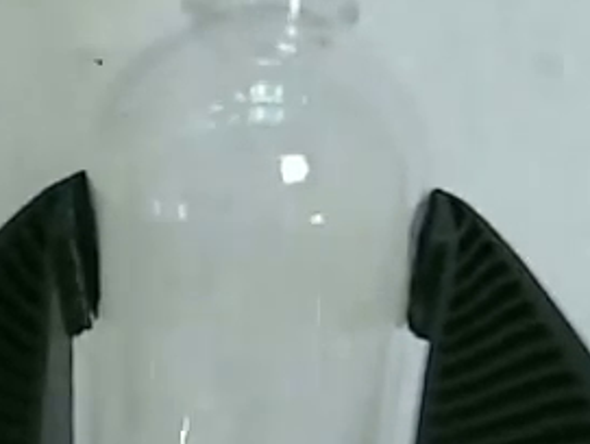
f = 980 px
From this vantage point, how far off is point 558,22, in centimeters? It's roughly 21.3 cm from the lens.
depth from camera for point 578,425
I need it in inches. About 3.8 in from the camera.
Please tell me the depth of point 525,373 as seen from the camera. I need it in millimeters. Looks like 104 mm.
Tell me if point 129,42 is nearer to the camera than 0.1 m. no
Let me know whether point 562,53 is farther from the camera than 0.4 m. no
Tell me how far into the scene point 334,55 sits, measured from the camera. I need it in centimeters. It's about 21.2 cm away.
